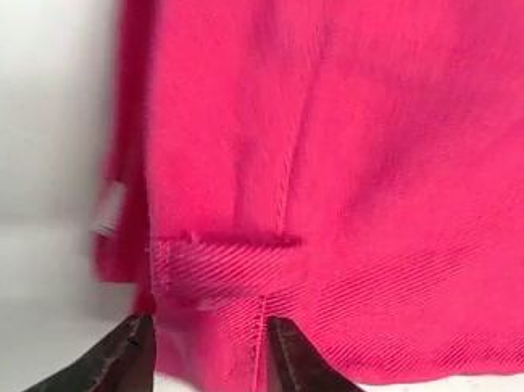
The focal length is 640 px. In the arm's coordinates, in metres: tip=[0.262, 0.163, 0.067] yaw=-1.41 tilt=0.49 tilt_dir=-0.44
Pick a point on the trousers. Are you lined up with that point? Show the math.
Trousers: pixel (453, 110)
Spot straight below the gripper: (200, 314)
Error right in the image ≈ 0.075 m
Error up in the image ≈ 0.042 m
Image right, in the arm's axes = (cos(yaw), sin(yaw)) = (cos(-1.41), sin(-1.41)) = (0.160, -0.987)
Image up, in the arm's axes = (-sin(yaw), cos(yaw)) = (0.987, 0.160)
Move = error right · image right + error up · image up = 0.075 · (0.160, -0.987) + 0.042 · (0.987, 0.160) = (0.053, -0.067) m
New position = tip + move = (0.262, 0.163) + (0.053, -0.067) = (0.315, 0.096) m
Length of the move = √(0.053² + (-0.067)²) = 0.085 m
Lined up (within 0.02 m)? 0.085 ≥ 0.02, so no
